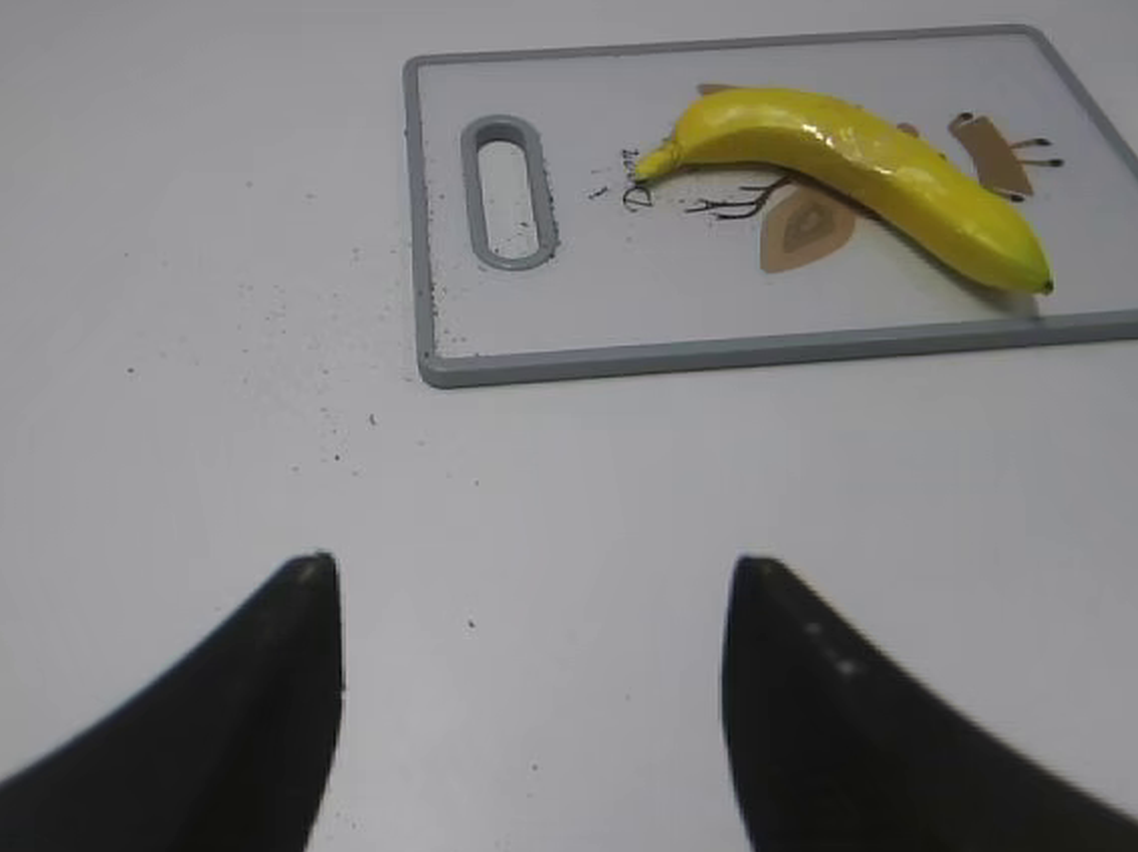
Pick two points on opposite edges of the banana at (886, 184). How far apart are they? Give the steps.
True size ~ 16.1 cm
Edge pixels: (678, 123), (1030, 227)
Size in pixels = sqrt((1030 - 678)**2 + (227 - 123)**2) = 367 px
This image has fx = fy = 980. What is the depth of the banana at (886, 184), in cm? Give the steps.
Distance = focal length * true size / size in pixels = 980 * 16.1 / 367 = 43.0 cm
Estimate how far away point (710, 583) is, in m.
0.353
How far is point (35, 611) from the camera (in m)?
0.354
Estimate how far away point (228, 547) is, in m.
0.368
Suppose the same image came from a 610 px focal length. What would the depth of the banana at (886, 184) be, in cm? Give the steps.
Distance = focal length * true size / size in pixels = 610 * 16.1 / 367 = 26.8 cm
